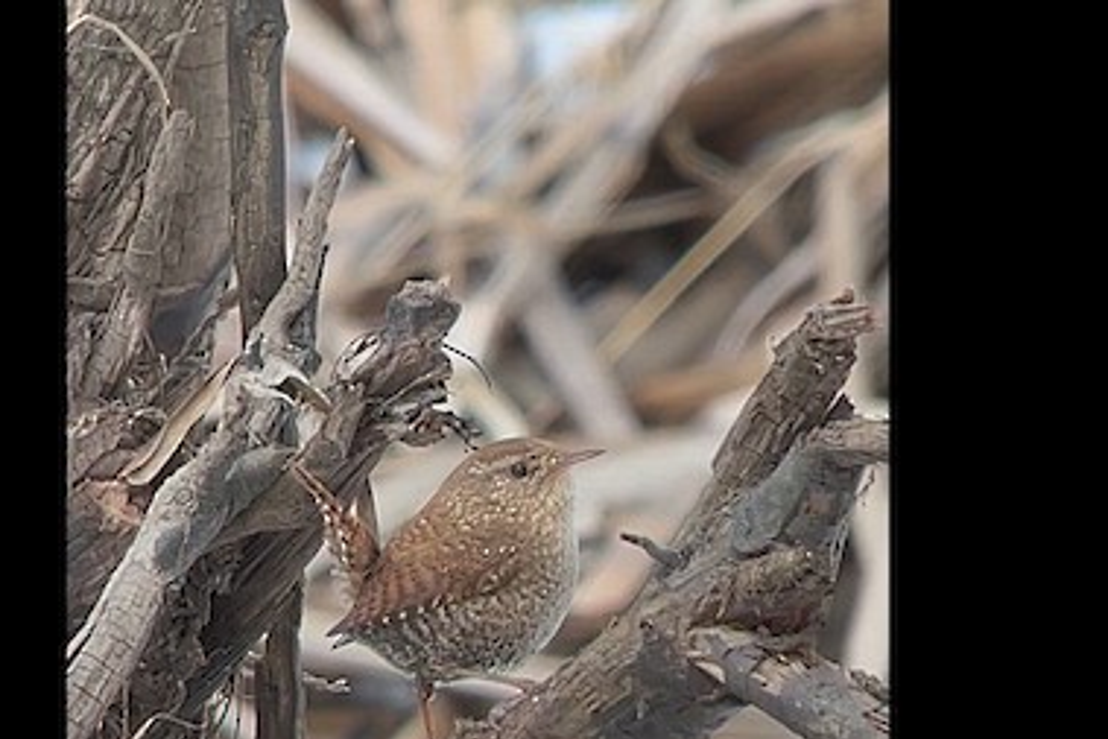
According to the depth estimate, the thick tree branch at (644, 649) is 108.4 cm from the camera.
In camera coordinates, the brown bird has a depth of 109.6 cm.
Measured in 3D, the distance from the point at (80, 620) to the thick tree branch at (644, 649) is 14.5 cm.
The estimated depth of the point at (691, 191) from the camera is 113.5 cm.
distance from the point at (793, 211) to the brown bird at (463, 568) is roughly 12.3 cm
